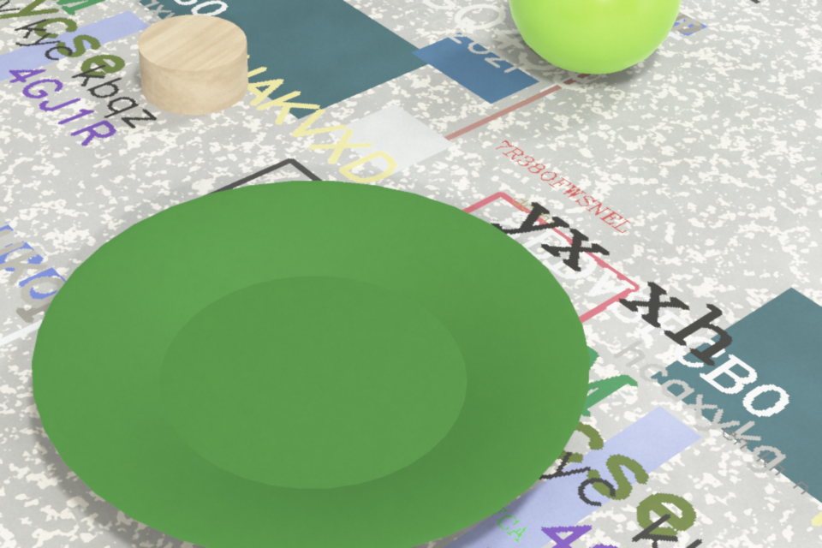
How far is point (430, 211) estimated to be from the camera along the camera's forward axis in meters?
0.51

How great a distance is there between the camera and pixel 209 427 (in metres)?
0.45

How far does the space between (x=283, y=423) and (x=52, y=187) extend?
0.15 meters

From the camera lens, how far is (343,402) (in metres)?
0.46

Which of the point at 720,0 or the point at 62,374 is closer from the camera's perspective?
the point at 62,374

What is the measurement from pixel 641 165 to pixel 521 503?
18.1 centimetres

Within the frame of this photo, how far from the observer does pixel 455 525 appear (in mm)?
403

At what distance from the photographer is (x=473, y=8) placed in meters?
0.65

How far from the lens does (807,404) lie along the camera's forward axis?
46.9 cm

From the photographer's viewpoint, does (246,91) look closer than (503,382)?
No

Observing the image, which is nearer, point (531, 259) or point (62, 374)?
point (62, 374)

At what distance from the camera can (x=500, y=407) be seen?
44.8 centimetres

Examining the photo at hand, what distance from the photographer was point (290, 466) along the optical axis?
17.10 inches

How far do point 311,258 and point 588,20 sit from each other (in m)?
0.16

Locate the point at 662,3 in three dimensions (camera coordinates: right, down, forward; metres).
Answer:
(0.099, -0.106, 0.581)

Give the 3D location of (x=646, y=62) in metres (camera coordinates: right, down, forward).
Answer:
(0.100, -0.089, 0.624)

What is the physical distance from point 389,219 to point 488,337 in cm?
6.3
